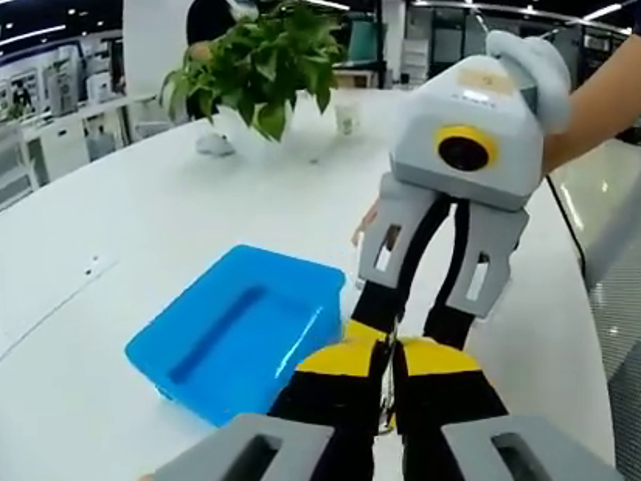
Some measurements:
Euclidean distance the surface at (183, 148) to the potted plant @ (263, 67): 45.4 centimeters.
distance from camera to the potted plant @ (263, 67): 50.0 centimeters.
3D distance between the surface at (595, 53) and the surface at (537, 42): 626.5 centimeters.
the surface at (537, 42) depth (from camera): 10.6 centimeters.
